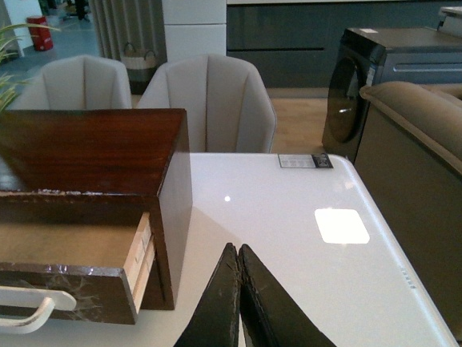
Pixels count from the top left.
Operator: With 6 centimeters more along my pointing direction, would I still be short of the drawer seen at 58,279?
Robot: yes
Operator: Side offset from my fingertips to the drawer seen at 58,279 in cm? No need to be exact.
Robot: left: 15
